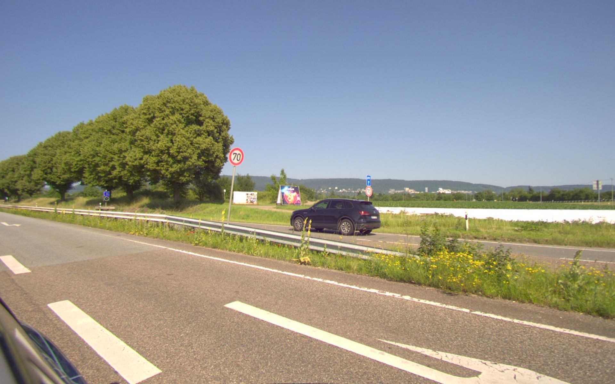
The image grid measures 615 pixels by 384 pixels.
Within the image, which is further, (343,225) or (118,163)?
(118,163)

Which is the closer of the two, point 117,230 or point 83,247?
point 83,247

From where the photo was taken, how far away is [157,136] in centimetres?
3846

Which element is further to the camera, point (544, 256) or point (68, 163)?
point (68, 163)

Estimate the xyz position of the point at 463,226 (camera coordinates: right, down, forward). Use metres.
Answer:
(7.63, 1.66, 15.22)

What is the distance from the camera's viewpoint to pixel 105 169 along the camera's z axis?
159 ft

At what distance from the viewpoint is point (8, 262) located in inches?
295

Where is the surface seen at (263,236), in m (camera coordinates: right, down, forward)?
(-1.15, 1.30, 9.33)

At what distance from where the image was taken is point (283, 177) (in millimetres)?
58774

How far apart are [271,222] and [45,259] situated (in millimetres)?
17251

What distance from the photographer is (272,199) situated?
56.7 metres

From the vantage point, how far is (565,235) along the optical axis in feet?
42.4

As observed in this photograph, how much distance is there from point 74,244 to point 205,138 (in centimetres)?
3213

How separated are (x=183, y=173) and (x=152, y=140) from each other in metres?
5.12

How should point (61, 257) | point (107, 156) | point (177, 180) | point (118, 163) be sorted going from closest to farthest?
point (61, 257) → point (177, 180) → point (118, 163) → point (107, 156)

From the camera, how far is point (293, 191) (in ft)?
128

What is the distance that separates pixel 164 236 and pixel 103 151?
4442 centimetres

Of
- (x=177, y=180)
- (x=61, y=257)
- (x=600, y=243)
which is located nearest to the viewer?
(x=61, y=257)

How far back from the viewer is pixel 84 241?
10914 millimetres

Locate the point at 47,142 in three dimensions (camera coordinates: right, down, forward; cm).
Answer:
(-6264, -1164, 7854)

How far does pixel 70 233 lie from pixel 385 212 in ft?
44.0

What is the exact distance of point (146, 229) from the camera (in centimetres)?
1281

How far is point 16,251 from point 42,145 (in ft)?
291
